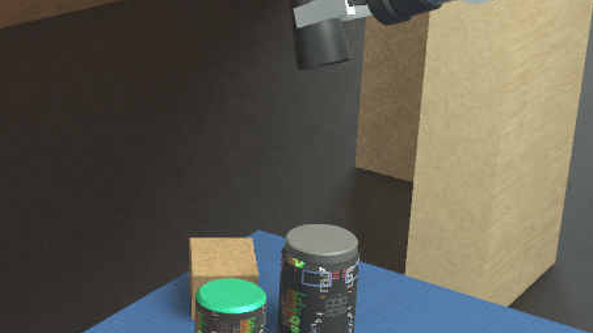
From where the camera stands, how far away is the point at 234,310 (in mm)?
1267

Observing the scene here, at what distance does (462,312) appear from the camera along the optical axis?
1519 mm

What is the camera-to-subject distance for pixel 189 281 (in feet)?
5.04

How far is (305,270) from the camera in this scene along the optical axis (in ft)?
4.51

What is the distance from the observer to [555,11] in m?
2.63
